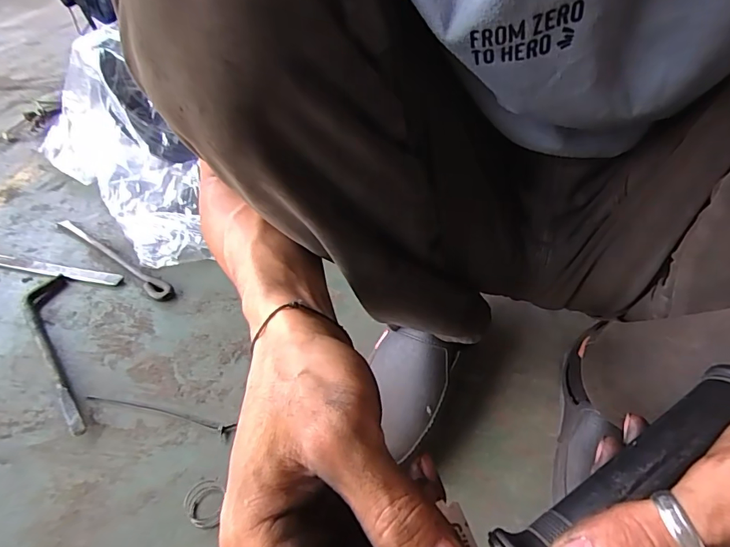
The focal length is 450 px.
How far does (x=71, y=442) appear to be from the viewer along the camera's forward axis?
481 millimetres

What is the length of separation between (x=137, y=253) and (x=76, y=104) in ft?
1.310

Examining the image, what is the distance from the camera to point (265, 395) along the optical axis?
6.95 inches

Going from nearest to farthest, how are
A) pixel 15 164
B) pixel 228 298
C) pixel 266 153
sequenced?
pixel 266 153
pixel 228 298
pixel 15 164

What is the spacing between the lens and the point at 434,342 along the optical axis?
1.496ft

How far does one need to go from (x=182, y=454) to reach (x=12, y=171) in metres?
0.780

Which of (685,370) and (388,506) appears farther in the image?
(685,370)

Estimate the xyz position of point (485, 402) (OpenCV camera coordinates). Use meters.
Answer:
(0.133, 0.142, 0.488)

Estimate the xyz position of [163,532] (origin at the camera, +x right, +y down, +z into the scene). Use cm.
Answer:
(-17.4, 22.6, 41.1)

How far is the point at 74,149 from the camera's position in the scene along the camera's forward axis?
884 millimetres

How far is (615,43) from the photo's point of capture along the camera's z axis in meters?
0.201

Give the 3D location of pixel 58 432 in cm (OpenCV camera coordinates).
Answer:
(-31.3, 16.4, 49.3)

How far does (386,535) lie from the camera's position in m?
0.144

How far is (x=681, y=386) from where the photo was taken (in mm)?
267

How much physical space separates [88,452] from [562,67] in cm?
52.9

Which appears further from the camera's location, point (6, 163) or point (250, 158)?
point (6, 163)

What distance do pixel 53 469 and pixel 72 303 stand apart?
252 mm

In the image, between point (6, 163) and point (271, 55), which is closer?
point (271, 55)

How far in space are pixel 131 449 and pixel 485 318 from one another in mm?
375

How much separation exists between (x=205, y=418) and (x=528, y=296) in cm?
36.1

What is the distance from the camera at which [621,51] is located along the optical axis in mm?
205

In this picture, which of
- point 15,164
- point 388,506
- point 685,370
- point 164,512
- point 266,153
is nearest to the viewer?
point 388,506

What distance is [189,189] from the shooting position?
0.746 meters
